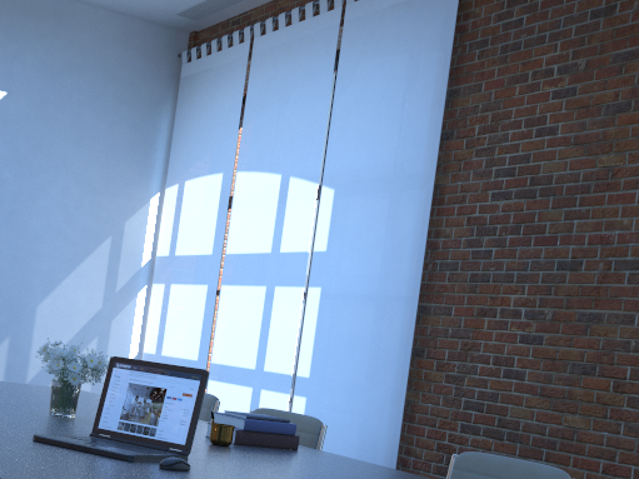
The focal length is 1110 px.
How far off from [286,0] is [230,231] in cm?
185

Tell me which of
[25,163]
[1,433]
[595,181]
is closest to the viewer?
[1,433]

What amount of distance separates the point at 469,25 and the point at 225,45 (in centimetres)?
302

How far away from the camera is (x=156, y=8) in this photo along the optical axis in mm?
9599

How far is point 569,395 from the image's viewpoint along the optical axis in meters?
5.69

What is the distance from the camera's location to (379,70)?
294 inches

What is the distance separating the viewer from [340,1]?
26.3 feet

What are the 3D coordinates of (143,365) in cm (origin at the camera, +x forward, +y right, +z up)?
(344, -55, -40)

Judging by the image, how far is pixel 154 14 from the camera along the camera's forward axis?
9781 mm

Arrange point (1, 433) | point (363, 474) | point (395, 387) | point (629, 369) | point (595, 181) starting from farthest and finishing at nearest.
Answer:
point (395, 387) > point (595, 181) > point (629, 369) > point (363, 474) > point (1, 433)

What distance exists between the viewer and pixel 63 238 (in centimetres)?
948

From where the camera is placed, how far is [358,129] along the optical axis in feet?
24.8

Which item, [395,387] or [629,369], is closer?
[629,369]

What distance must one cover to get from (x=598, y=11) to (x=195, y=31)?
4880 millimetres

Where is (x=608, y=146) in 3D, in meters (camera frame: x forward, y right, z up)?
(5.81, 1.44, 0.45)

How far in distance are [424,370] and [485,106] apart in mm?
1577

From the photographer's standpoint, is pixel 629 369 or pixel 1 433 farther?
pixel 629 369

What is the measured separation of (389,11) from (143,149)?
10.6 ft

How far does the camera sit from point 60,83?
951 centimetres

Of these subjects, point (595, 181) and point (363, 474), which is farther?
point (595, 181)

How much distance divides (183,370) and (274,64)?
5.56m

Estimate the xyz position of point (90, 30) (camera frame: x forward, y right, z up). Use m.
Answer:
(9.68, -1.99, 1.81)

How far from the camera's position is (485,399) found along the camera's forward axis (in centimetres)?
618
